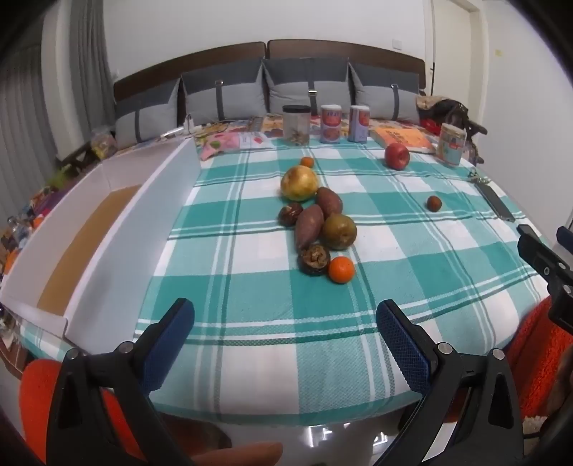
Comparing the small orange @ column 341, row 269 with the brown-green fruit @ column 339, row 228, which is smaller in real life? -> the small orange
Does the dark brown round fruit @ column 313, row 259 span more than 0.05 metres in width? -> no
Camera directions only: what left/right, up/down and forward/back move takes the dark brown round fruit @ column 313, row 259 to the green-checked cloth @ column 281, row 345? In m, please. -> 0.038 metres to the left, then 0.084 metres down, then 0.055 metres back
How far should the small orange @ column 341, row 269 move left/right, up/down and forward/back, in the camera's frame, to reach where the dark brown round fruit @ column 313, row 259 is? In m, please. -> 0.032 metres to the left, then 0.011 metres up, then 0.011 metres forward
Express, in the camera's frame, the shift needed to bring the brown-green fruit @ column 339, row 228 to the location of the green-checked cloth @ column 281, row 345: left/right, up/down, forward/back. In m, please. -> 0.075 metres to the left, then 0.122 metres down, then 0.073 metres back
